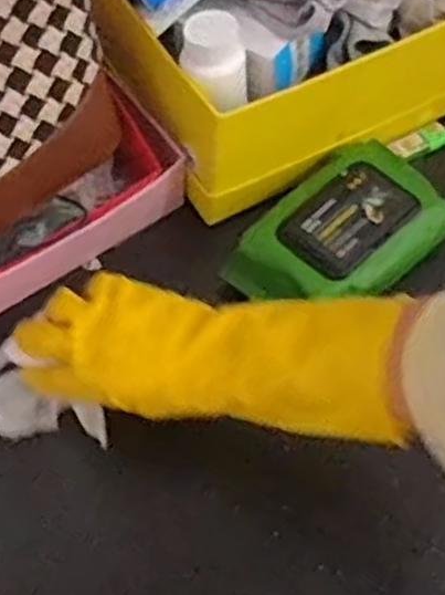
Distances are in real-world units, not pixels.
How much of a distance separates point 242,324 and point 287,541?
0.17 meters

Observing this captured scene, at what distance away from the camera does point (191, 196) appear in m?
0.64

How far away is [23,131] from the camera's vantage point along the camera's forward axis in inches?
20.49

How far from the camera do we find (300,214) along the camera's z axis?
59.0 cm

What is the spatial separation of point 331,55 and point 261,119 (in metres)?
0.07

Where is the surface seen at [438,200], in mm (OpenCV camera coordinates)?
(155, -69, 616)

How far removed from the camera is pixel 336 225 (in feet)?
1.92

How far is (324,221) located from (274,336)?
0.492 feet

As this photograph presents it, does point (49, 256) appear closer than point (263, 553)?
No

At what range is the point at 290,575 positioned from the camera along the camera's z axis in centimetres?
53.4

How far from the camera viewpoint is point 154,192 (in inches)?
24.11

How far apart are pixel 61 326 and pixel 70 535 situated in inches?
5.56

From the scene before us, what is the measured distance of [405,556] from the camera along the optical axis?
21.46 inches

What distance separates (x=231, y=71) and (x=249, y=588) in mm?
340

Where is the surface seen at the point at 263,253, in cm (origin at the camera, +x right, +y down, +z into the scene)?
(2.8, -3.0, 58.1)

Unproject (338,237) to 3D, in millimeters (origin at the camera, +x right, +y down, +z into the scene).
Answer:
(79, -41, 581)

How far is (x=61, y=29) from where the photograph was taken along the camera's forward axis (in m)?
0.51

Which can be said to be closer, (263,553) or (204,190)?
(263,553)

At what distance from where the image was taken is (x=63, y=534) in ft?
1.74

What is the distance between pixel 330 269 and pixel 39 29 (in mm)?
247
